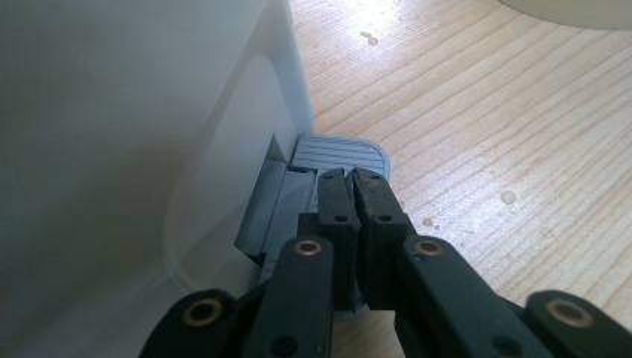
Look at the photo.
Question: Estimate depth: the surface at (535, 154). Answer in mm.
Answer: 128 mm.

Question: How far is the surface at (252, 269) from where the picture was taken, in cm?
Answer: 9.5 cm.

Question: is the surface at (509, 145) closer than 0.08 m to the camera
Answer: No.

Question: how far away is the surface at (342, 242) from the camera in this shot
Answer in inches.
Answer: 3.0 in.

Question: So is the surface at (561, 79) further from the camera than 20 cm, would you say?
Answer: No.

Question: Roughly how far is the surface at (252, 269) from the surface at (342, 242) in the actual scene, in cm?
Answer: 3.3 cm.

